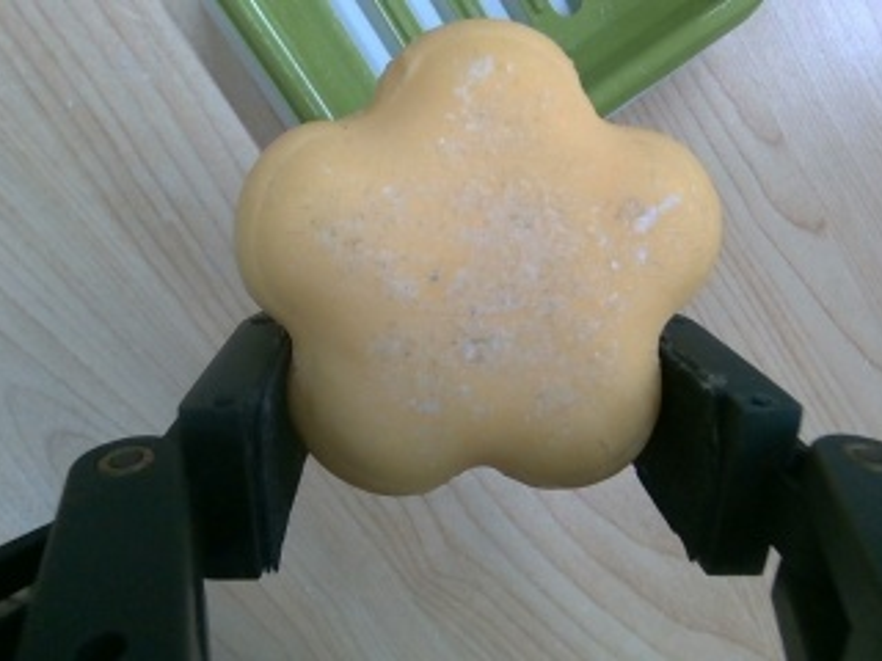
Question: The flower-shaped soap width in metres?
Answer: About 0.059 metres across.

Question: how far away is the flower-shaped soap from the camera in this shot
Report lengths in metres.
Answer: Its depth is about 0.070 metres.

